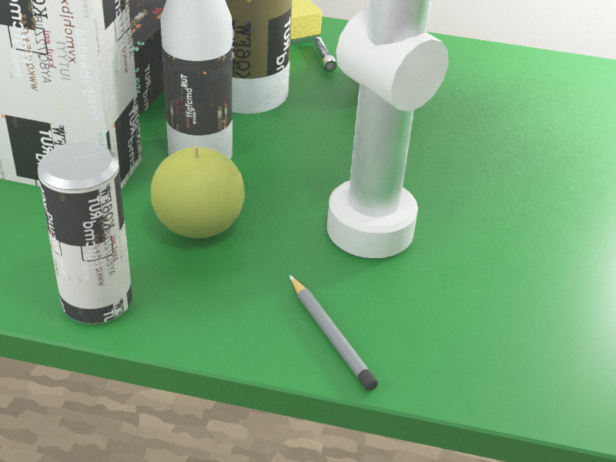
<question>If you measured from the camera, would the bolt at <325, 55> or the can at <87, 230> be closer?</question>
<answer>The can</answer>
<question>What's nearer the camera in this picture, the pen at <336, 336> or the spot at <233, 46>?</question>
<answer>The pen at <336, 336></answer>
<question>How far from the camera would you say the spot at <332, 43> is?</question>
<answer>1024 mm</answer>
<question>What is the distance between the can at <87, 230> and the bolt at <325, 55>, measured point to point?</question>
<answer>450 mm</answer>
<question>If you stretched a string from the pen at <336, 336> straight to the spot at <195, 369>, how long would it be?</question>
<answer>105 mm</answer>
